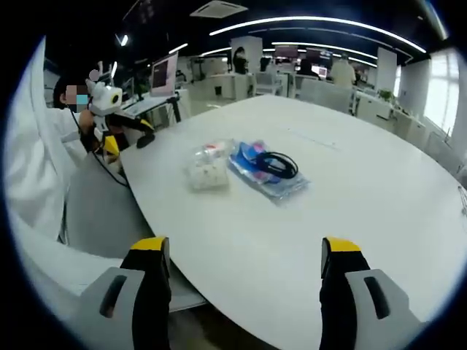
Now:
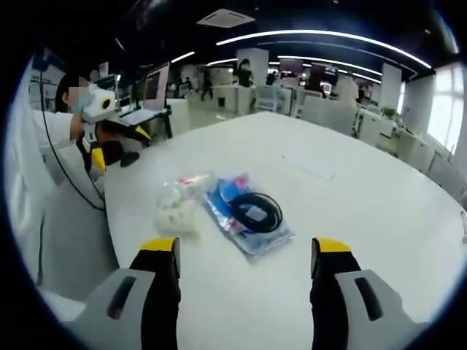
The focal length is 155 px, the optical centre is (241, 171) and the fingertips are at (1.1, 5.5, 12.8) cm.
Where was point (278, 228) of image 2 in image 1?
[296, 177]
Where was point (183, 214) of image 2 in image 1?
[216, 168]
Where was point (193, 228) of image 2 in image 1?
[224, 181]
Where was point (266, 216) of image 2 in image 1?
[285, 167]
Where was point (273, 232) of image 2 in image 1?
[293, 179]
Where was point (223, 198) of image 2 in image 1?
[246, 157]
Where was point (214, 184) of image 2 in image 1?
[237, 148]
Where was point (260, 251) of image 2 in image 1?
[285, 193]
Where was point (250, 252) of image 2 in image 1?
[276, 195]
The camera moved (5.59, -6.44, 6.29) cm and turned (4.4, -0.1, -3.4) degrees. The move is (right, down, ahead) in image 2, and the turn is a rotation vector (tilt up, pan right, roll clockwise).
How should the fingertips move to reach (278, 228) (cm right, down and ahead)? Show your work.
Same point in image 1: (296, 177)
Lens distortion: too large to triangulate
Depth by eye: about 29.7 cm
Right of the camera: about 7.7 cm
Down from the camera: about 11.8 cm
Offset = (right, down, depth) - fingertips = (7.7, 11.8, 29.7) - (1.1, 5.5, 12.8) = (6.6, 6.3, 16.9) cm
Between the fingers? no
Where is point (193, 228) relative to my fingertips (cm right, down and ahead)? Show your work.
Same point in image 1: (224, 181)
Lens distortion: too large to triangulate
Depth by eye: about 27.0 cm
Right of the camera: about -9.2 cm
Down from the camera: about 11.0 cm
Offset = (right, down, depth) - fingertips = (-9.2, 11.0, 27.0) - (1.1, 5.5, 12.8) = (-10.3, 5.5, 14.2) cm
Between the fingers? no
